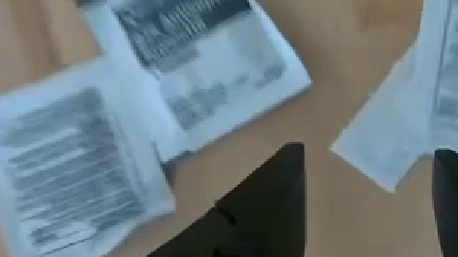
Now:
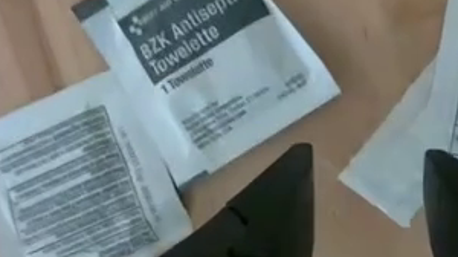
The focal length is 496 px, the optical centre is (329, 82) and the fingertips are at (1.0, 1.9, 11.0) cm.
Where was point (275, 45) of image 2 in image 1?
[256, 39]
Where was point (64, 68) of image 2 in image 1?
[63, 52]
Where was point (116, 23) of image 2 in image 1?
[113, 14]
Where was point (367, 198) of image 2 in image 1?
[357, 167]
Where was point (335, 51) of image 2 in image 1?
[308, 46]
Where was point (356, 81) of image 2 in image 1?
[327, 73]
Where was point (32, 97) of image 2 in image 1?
[32, 78]
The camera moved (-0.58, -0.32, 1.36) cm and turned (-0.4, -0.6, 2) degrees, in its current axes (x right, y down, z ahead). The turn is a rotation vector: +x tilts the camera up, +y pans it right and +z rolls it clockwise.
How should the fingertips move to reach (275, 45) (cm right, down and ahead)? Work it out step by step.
In image 1: (256, 39)
Lens distortion: small
With the camera's turn undone = (256, 39) rotated by (0.4, 0.6, -2) degrees = (260, 38)
Parallax in x = 260 - 275 = -15 px
Pixels from centre = 260 - 329 = -69 px
Depth = (focal length * move right - pixels from centre * move ahead) / parallax = (496 * (-0.58) - (-69) * 1.36) / (-15) = (-287.68 - (-93.84)) / (-15) = -193.84 / (-15) = 12.9 cm
Right of the camera = (x - centre x) * depth / focal length = (275 - 329) * 12.9 / 496 = -1.4 cm
Down from the camera = (y - centre y) * depth / focal length = (45 - 82) * 12.9 / 496 = -1.0 cm
Offset = (right, down, depth) - fingertips = (-1.4, -1.0, 12.9) - (1.0, 1.9, 11.0) = (-2.4, -2.9, 1.9) cm
Is that point where the fingertips would close? no
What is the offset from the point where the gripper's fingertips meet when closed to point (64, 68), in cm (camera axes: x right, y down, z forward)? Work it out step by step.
In image 1: (63, 52)
Lens distortion: small
With the camera's turn undone = (63, 52) rotated by (0.4, 0.6, -2) degrees = (69, 58)
Parallax in y = 58 - 68 = -10 px
Pixels from centre = 58 - 82 = -24 px
Depth = (focal length * move down - pixels from centre * move ahead) / parallax = (496 * (-0.32) - (-24) * 1.36) / (-10) = (-158.72 - (-32.64)) / (-10) = -126.08 / (-10) = 12.6 cm
Right of the camera = (x - centre x) * depth / focal length = (64 - 329) * 12.6 / 496 = -6.7 cm
Down from the camera = (y - centre y) * depth / focal length = (68 - 82) * 12.6 / 496 = -0.4 cm
Offset = (right, down, depth) - fingertips = (-6.7, -0.4, 12.6) - (1.0, 1.9, 11.0) = (-7.7, -2.3, 1.6) cm
Is that point where the fingertips would close? no
